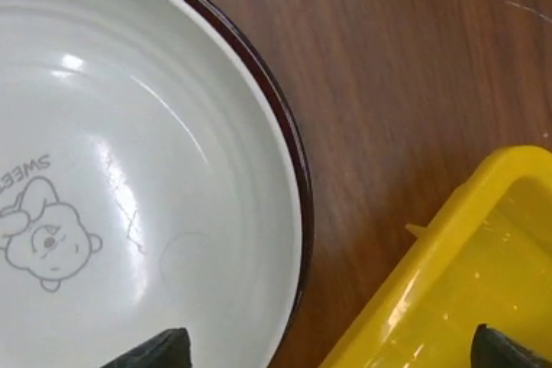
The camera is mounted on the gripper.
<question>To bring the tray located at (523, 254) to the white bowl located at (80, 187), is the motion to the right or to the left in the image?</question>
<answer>left</answer>
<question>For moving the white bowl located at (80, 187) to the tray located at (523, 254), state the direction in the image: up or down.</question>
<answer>down</answer>
